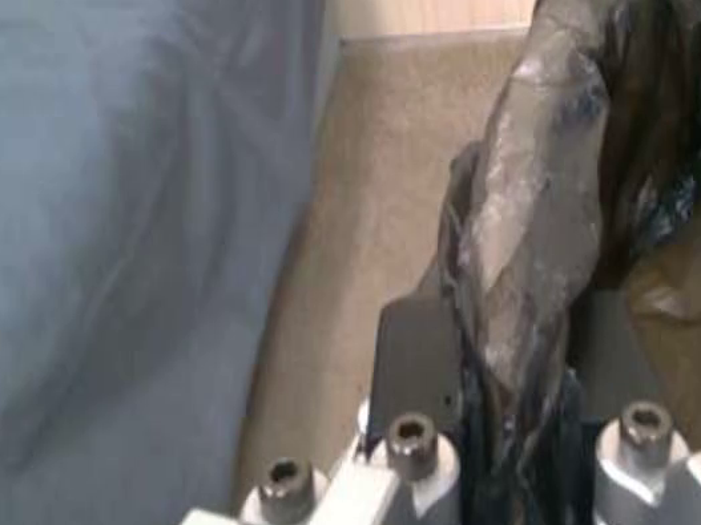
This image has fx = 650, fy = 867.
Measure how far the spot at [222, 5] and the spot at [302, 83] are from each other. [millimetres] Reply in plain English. In the real scene, the spot at [222, 5] and the spot at [302, 83] are separated by 147 mm, point to point.
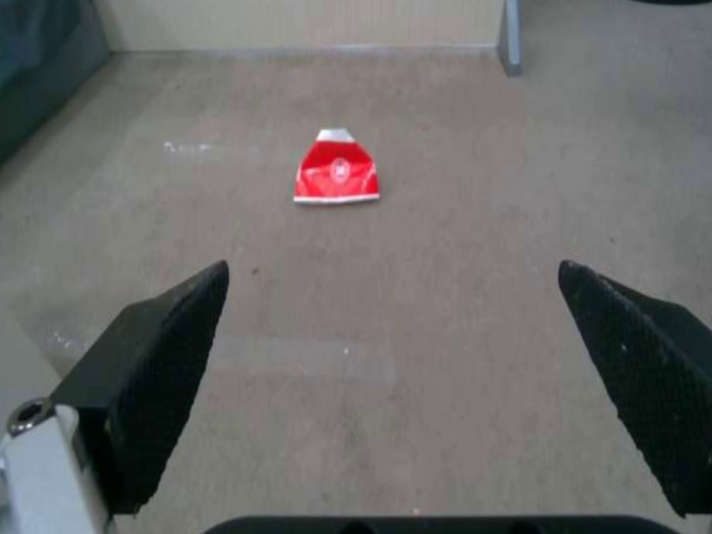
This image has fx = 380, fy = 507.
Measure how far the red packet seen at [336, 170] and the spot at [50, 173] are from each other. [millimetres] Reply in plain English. In the real scene, the red packet seen at [336, 170] and the spot at [50, 173] are separated by 673 mm, point to point.
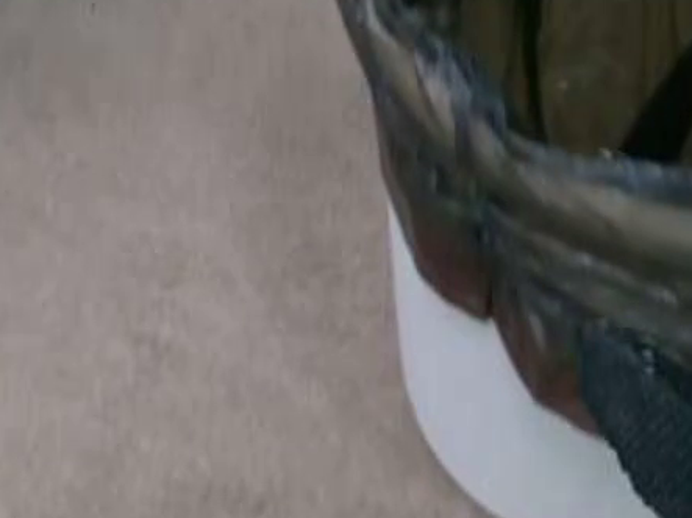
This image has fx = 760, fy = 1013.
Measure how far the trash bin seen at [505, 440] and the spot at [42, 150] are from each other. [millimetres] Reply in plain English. In the real scene, the trash bin seen at [505, 440] and the spot at [42, 150] are separated by 454 mm, point to point.
